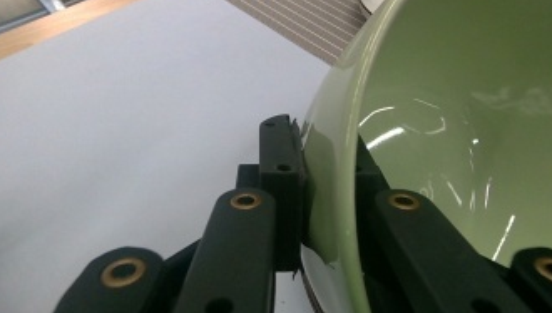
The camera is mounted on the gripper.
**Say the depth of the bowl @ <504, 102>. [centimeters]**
12.2 cm

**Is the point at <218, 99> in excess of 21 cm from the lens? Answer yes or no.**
yes

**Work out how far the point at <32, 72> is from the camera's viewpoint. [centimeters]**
33.4 cm

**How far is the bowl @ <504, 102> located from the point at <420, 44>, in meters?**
0.038 m

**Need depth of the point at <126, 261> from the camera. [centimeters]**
6.1 cm

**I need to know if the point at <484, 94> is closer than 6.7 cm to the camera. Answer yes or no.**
no

